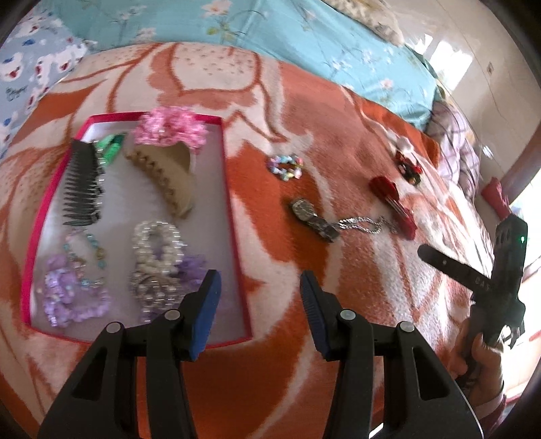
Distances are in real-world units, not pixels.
How far is the point at [415, 120] to the point at [143, 307]? Answer: 0.981 m
Please give distance of the point at [258, 340] from the point at [119, 122]. Answer: 0.332 m
Could you estimate how far the point at [258, 340] is from the camera? Answer: 0.167 m
